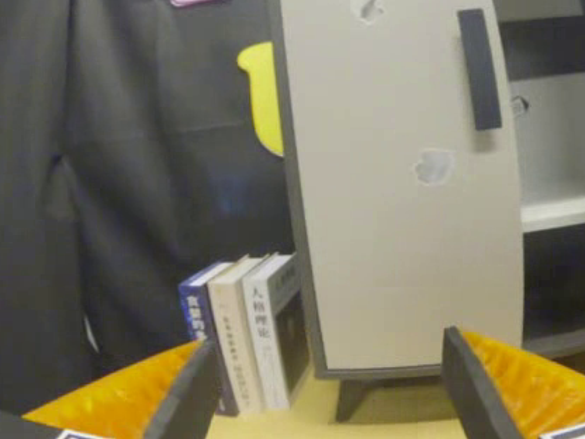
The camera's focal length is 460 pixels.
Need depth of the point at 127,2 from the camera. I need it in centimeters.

104.3 cm

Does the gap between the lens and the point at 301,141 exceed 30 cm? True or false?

true

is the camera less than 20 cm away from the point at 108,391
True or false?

true

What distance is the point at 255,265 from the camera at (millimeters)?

773 mm

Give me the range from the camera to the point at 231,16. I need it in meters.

1.016 m

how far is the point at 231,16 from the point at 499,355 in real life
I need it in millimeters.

1108 mm

